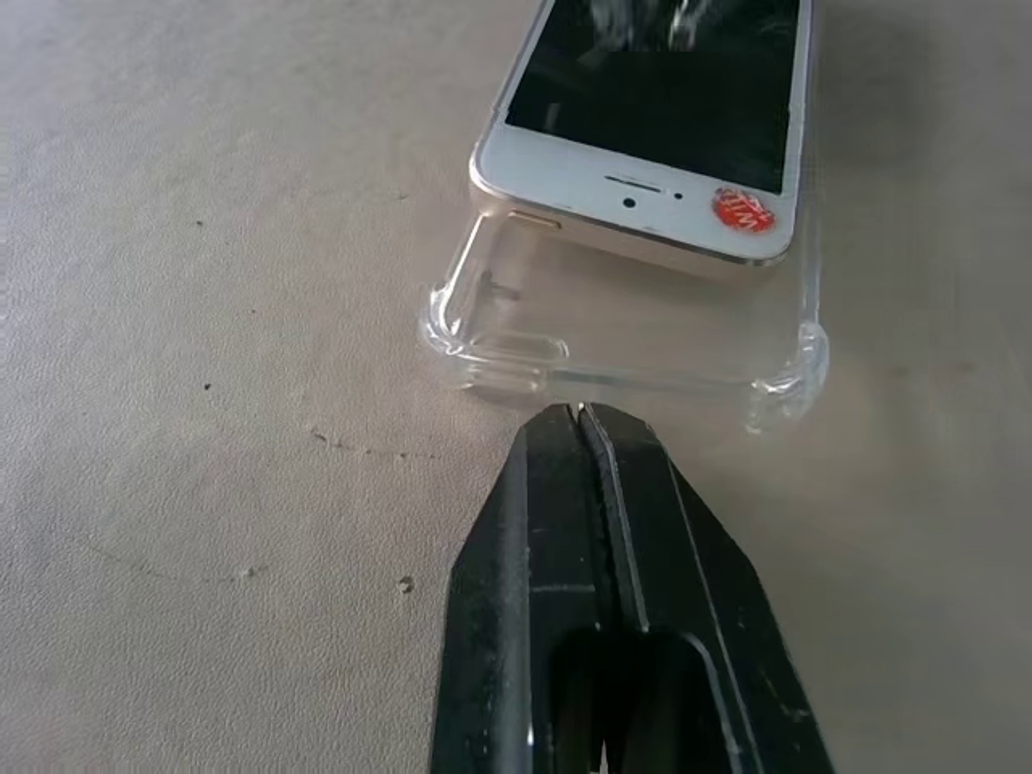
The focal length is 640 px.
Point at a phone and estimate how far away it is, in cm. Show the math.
Location: (642, 137)
Edge pixels: (492, 119), (801, 140)
Apparent size = √((801 − 492)² + (140 − 119)²) = 310 px
True size ≈ 5.9 cm
Distance from the camera = focal length × true size ÷ apparent size = 640 × 5.9 ÷ 310 = 12.2 cm
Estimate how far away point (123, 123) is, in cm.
14.3
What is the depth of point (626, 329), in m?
0.119
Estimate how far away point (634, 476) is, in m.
0.073
